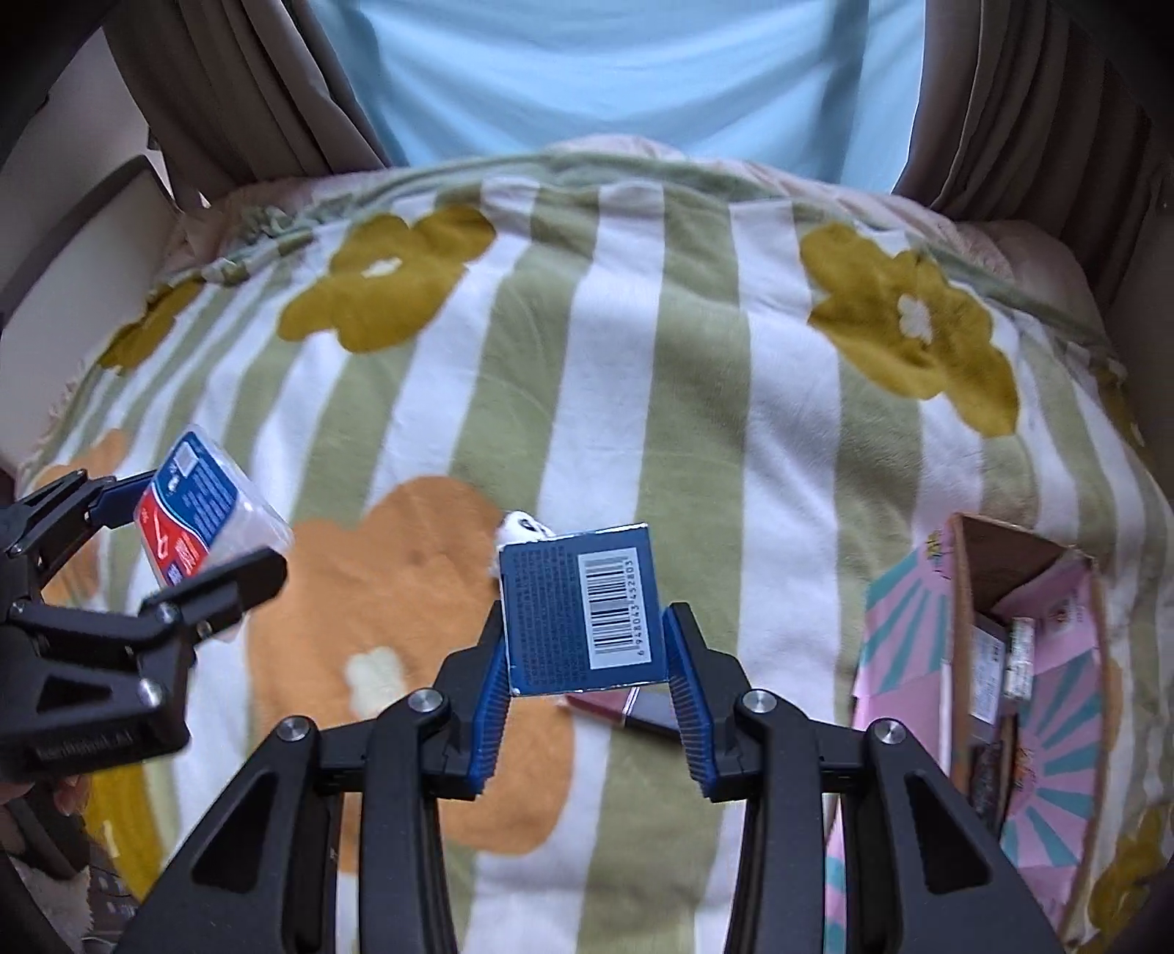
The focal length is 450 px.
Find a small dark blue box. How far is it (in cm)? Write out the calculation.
Position in the image: (580, 610)
Edge pixels: (572, 534), (591, 692)
Size in pixels = sqrt((591 - 572)^2 + (692 - 534)^2) = 159 px
Real size: about 3.7 cm
Distance = focal length * real size / size in pixels = 450 * 3.7 / 159 = 10.5 cm
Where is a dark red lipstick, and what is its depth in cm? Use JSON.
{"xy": [624, 709], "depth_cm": 23.4}
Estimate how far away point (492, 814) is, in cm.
21.5
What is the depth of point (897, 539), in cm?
27.4
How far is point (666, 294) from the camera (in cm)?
34.5
